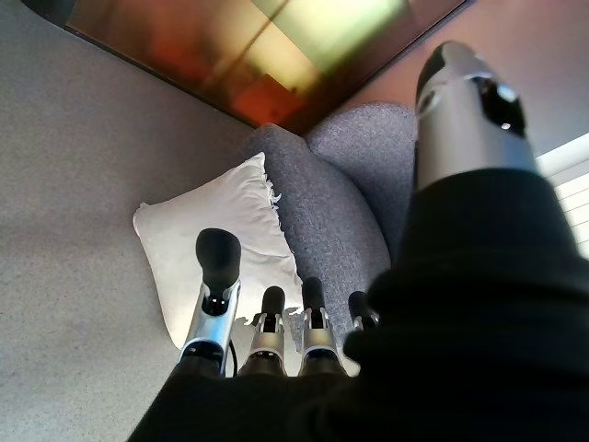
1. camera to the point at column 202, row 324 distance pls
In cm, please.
Estimated at 8.8 centimeters.
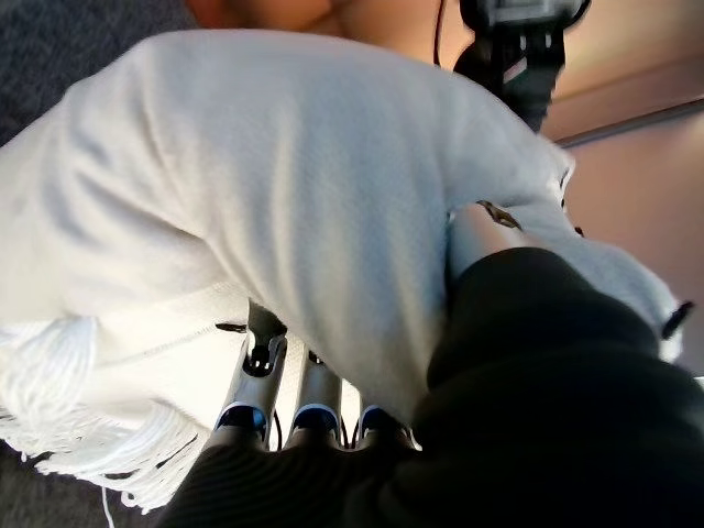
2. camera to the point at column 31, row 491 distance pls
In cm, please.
Estimated at 21.2 centimeters.
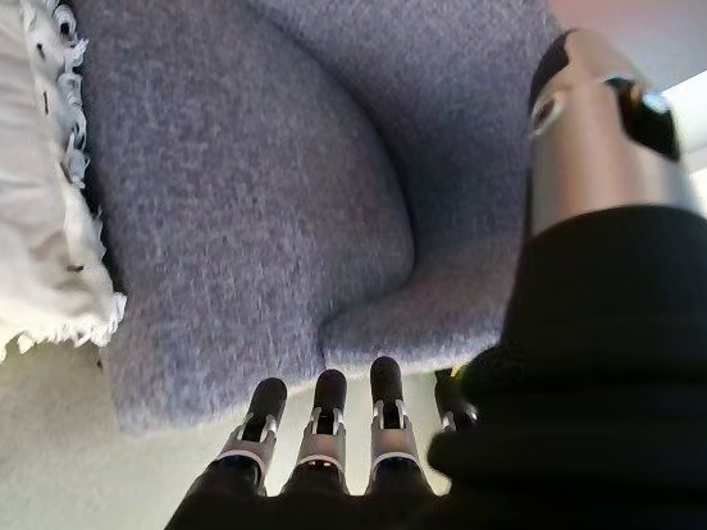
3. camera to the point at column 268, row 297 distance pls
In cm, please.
Estimated at 40.1 centimeters.
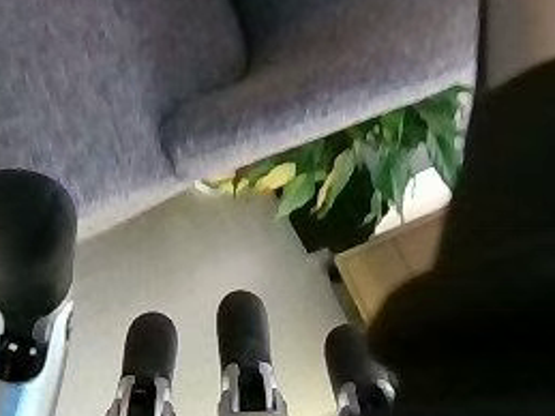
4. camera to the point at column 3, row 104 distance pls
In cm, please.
Estimated at 47.2 centimeters.
